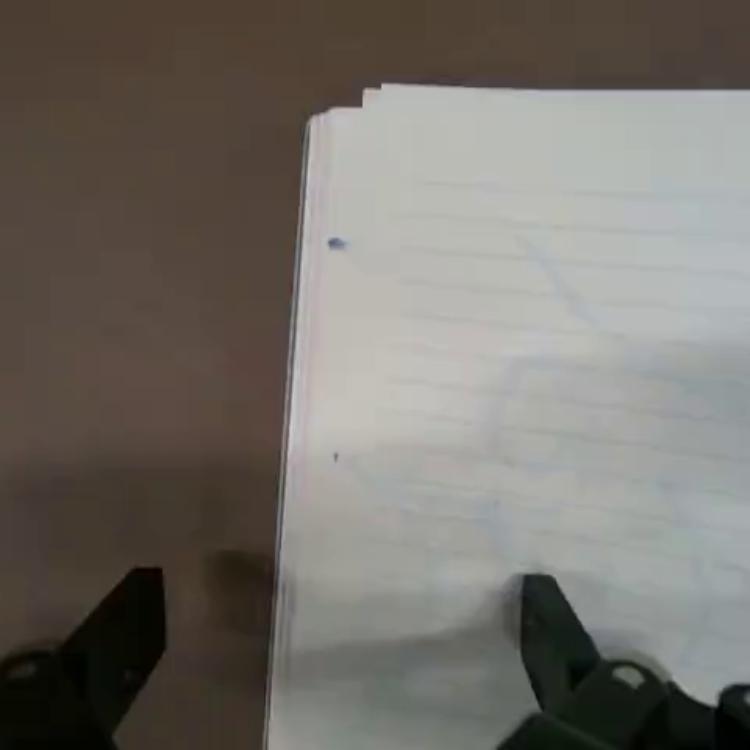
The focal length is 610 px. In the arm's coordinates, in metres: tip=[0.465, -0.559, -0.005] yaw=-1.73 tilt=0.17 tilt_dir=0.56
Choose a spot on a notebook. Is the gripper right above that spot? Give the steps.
Notebook: at (585, 332)
Spot straight below the gripper: (345, 580)
Offset right in the picture ≈ 0.058 m
Offset up in the picture ≈ 0.062 m
Picture right, in the arm's axes = (cos(yaw), sin(yaw)) = (cos(-1.73), sin(-1.73)) = (-0.159, -0.987)
Picture up, in the arm's axes = (-sin(yaw), cos(yaw)) = (0.987, -0.159)
Move = offset right * picture right + offset up * picture up = 0.058 * (-0.159, -0.987) + 0.062 * (0.987, -0.159) = (0.052, -0.067) m
Goal = tip + move = (0.465, -0.559) + (0.052, -0.067) = (0.517, -0.626) m
Distance to move = sqrt(0.052^2 + (-0.067)^2) = 0.085 m
Lined up (within 0.02 m)? 0.085 >= 0.02, so no
